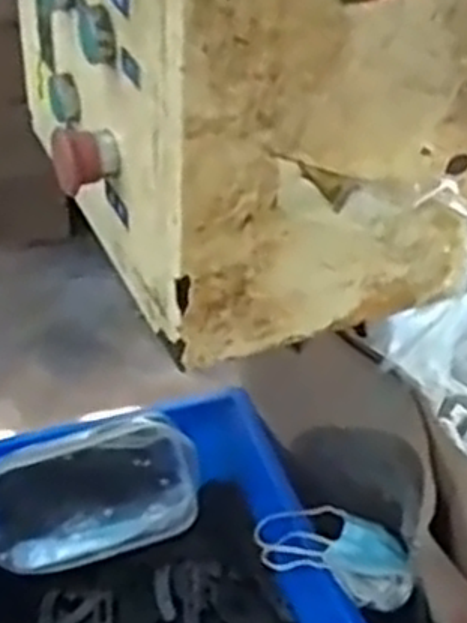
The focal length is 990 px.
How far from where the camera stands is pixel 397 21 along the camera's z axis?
1.542 feet

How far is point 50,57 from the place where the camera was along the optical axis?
636 mm

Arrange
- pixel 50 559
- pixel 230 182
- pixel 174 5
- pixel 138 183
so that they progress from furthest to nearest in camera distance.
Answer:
pixel 50 559 → pixel 138 183 → pixel 230 182 → pixel 174 5

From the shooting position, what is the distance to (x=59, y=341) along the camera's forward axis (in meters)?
2.172

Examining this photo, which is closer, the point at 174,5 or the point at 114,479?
the point at 174,5

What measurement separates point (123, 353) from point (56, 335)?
0.153 m

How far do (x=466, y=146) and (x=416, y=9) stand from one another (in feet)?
0.329

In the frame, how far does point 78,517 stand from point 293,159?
47.6 cm

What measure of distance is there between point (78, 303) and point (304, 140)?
1714mm

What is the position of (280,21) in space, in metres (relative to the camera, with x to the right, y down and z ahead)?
(0.021, -0.127, 0.449)

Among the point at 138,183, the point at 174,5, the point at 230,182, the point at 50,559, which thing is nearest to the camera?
the point at 174,5

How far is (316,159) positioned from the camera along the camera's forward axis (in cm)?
50.4

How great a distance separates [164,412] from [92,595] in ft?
0.575

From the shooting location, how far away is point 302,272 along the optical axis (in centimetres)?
54.6

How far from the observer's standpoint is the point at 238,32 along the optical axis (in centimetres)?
44.1

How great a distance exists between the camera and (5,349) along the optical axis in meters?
2.014

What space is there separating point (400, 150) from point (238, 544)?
485mm

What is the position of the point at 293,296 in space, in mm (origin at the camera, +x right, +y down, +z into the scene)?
(34, -8, 557)

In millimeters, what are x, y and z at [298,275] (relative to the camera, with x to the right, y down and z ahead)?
(36, -19, 547)

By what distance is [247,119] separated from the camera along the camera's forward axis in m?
0.471

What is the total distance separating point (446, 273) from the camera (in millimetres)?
598

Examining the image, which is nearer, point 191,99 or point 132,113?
point 191,99

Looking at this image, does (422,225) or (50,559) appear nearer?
(422,225)
